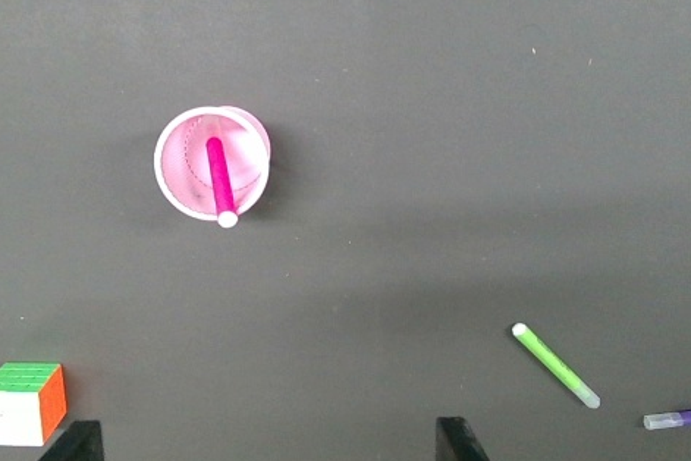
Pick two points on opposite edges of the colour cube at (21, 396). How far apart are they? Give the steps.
Physical size ≈ 8.2 cm
Edge pixels: (21, 363), (21, 445)
Apparent size = 445 − 363 = 82 px
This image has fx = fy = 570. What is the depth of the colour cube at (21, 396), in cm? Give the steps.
Distance = focal length × physical size ÷ apparent size = 570 × 8.2 ÷ 82 = 57.0 cm
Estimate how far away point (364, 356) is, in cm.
60.1
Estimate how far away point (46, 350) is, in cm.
59.6
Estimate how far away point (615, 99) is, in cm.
53.5
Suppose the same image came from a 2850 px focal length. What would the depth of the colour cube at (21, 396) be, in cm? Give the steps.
Distance = focal length × physical size ÷ apparent size = 2850 × 8.2 ÷ 82 = 285.0 cm
